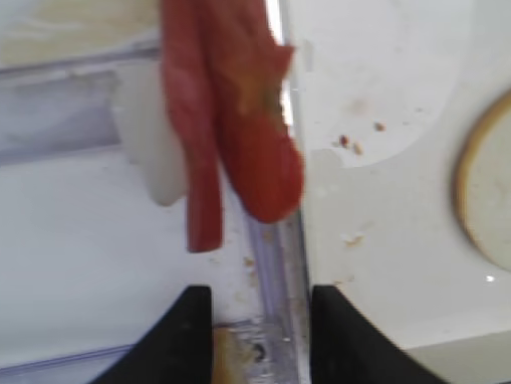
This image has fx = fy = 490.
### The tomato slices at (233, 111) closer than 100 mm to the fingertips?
Yes

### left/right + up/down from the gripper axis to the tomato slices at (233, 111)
8 mm left / 43 mm up

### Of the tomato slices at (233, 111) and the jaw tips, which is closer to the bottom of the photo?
The jaw tips

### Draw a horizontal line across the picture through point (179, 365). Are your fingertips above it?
Yes

